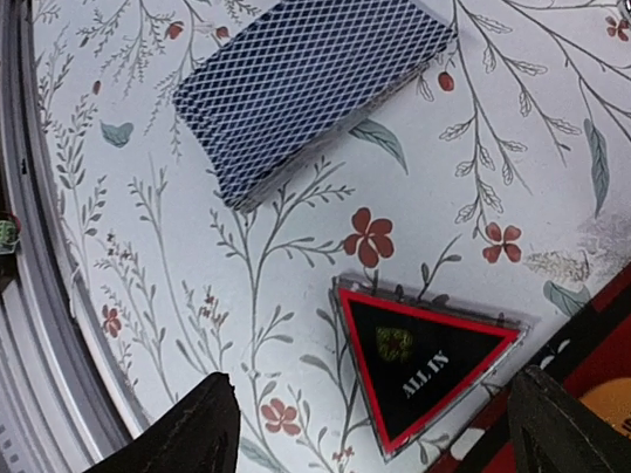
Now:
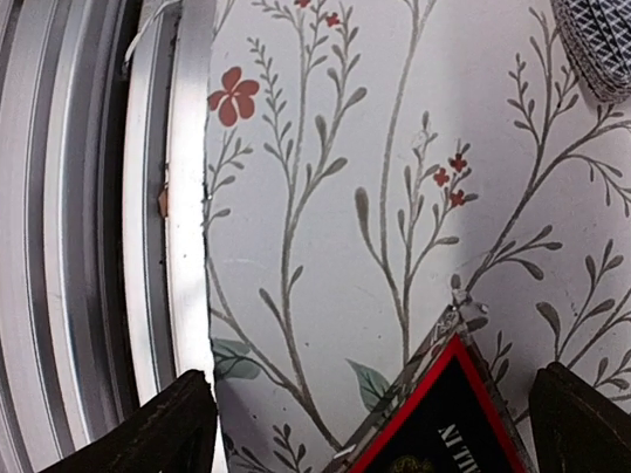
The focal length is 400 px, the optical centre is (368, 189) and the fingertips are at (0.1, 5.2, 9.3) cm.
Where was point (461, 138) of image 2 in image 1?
[205, 284]
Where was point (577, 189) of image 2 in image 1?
[283, 270]
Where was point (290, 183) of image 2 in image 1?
[151, 352]
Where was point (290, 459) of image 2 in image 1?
out of view
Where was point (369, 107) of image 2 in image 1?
[159, 293]
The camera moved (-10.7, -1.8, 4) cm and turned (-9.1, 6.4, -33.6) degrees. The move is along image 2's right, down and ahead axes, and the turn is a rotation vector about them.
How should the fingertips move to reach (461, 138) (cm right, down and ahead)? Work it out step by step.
In image 1: (205, 284)
Lens distortion: large, but it has little effect on this depth
Corrected for the turn = (205, 284) rotated by (9.1, -6.4, 33.6) degrees = (145, 102)
Shift in x = 145 - 461 = -316 px
Pixels from centre = 145 - 368 = -223 px
Depth = (focal length · move right - pixels from centre · move ahead) / shift = (400 · (-10.7) - (-223) · 4) / (-316) = (-4280 - (-892)) / (-316) = -3388 / (-316) = 10.7 cm
Right of the camera = (x - centre x) · depth / focal length = (461 - 368) · 10.7 / 400 = 2.5 cm
Down from the camera = (y - centre y) · depth / focal length = (138 - 189) · 10.7 / 400 = -1.4 cm
From the fingertips = (right, down, depth) - fingertips = (2.5, -1.4, 10.7) - (0.1, 5.2, 9.3) = (2.4, -6.6, 1.4) cm
Between the fingers? no
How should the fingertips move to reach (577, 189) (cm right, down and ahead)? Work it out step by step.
In image 1: (283, 270)
Lens distortion: large, but it has little effect on this depth
Corrected for the turn = (283, 270) rotated by (9.1, -6.4, 33.6) degrees = (225, 136)
Shift in x = 225 - 577 = -352 px
Pixels from centre = 225 - 368 = -143 px
Depth = (focal length · move right - pixels from centre · move ahead) / shift = (400 · (-10.7) - (-143) · 4) / (-352) = (-4280 - (-572)) / (-352) = -3708 / (-352) = 10.5 cm
Right of the camera ≈ 6.1 cm
Down from the camera ≈ 0.0 cm
From the fingertips = (right, down, depth) - fingertips = (6.1, 0.0, 10.5) - (0.1, 5.2, 9.3) = (6.0, -5.2, 1.2) cm
Between the fingers? no
